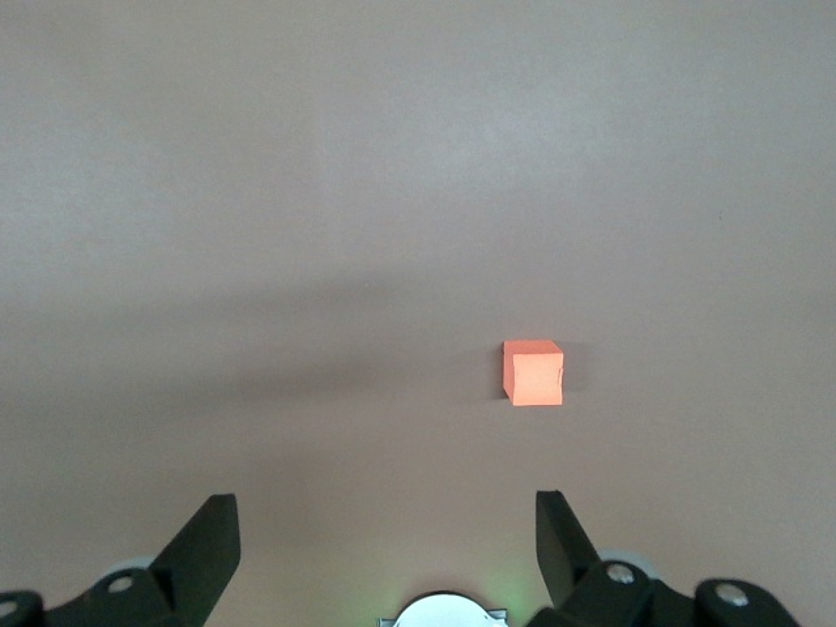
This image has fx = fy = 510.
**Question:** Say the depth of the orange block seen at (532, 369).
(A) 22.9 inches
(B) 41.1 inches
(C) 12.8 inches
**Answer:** A

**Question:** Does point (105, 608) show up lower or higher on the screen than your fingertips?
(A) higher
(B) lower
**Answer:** B

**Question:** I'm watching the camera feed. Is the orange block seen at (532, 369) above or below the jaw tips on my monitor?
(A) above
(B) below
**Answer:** A

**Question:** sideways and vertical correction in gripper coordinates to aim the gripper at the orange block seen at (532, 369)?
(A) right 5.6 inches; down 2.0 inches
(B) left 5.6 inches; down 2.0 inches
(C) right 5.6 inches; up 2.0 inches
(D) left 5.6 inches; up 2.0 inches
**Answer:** A

